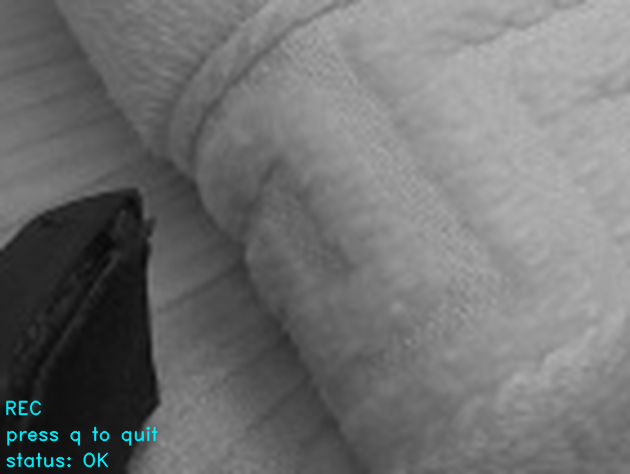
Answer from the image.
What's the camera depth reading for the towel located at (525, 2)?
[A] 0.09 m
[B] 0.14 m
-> A
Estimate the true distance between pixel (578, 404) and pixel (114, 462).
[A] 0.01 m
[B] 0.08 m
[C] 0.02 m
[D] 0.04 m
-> D
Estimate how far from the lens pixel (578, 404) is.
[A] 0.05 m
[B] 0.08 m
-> B
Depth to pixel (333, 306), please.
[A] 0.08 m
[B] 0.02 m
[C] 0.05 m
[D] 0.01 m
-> A
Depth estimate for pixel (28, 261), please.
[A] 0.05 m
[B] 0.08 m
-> B
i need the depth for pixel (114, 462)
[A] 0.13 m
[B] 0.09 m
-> B
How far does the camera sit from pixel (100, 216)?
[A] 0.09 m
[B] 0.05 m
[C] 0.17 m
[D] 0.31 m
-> A
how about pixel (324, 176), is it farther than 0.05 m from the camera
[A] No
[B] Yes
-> B
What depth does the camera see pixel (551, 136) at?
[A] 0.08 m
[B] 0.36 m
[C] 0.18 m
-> A
